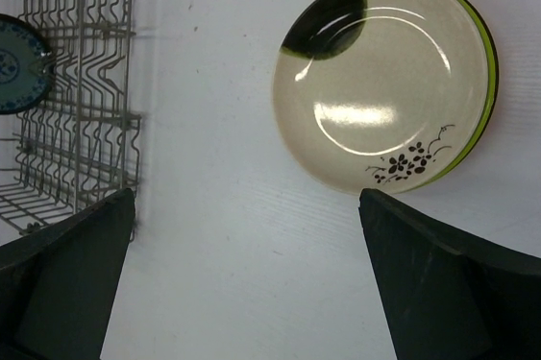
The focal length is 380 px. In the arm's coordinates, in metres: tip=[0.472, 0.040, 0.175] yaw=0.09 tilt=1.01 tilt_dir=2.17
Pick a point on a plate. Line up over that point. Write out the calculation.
Plate: pixel (384, 83)
Spot straight below the gripper: (372, 169)
Offset right in the image ≈ 0.006 m
Offset up in the image ≈ 0.061 m
Image right, in the arm's axes = (cos(yaw), sin(yaw)) = (cos(0.09), sin(0.09)) = (0.996, 0.090)
Image up, in the arm's axes = (-sin(yaw), cos(yaw)) = (-0.090, 0.996)
Move = offset right * image right + offset up * image up = 0.006 * (0.996, 0.090) + 0.061 * (-0.090, 0.996) = (0.000, 0.061) m
New position = tip + move = (0.472, 0.040) + (0.000, 0.061) = (0.472, 0.101) m
Distance to move = sqrt(0.000^2 + 0.061^2) = 0.061 m
Lined up before moving (within 0.02 m)? 0.061 >= 0.02, so no
